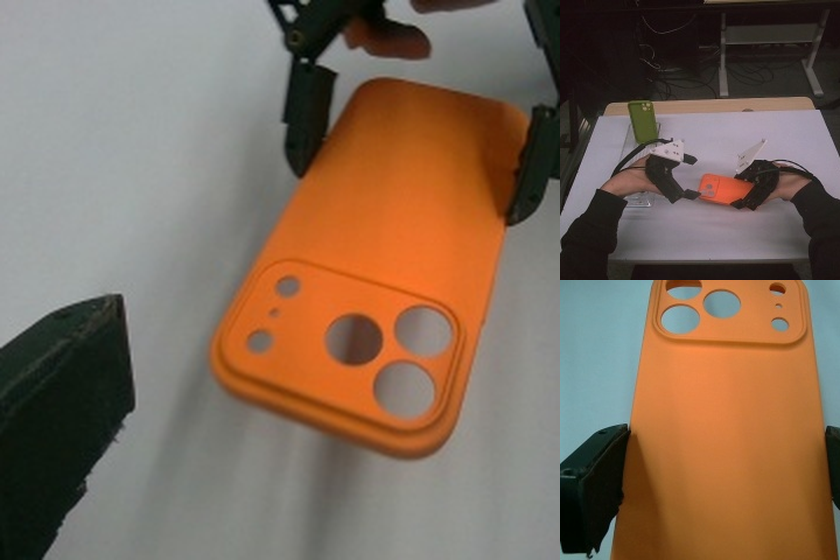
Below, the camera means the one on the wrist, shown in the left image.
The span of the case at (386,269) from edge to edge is 0.07 metres.
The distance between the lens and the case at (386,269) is 0.16 metres.
